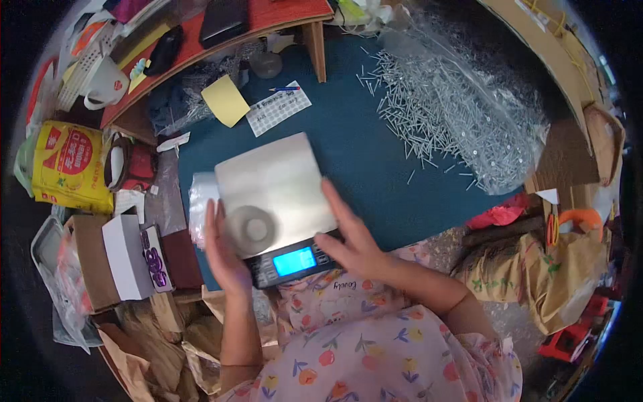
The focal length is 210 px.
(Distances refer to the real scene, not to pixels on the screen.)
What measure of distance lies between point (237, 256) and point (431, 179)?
36.5 centimetres

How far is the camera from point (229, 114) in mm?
357

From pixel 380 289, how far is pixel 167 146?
0.559m

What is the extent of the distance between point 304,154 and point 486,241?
2.832 feet

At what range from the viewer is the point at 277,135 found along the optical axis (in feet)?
1.247

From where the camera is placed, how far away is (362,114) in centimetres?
37.0

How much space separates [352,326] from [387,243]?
16.8 centimetres

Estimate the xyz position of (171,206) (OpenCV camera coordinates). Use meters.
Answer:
(-0.342, 0.016, 0.378)

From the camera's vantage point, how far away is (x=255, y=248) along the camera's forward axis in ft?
0.973

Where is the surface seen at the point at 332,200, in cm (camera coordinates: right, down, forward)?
(1.5, 0.1, 27.5)

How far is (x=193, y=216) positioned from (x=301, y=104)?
0.317 m

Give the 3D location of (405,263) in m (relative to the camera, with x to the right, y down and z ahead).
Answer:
(0.125, 0.095, 0.278)

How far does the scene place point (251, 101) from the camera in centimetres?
38.4

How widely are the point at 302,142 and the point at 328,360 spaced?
30.3cm

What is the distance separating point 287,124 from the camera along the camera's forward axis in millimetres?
380

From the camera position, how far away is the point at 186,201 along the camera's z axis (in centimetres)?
37.8

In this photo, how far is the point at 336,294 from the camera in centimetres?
33.8

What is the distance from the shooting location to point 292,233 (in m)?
0.300
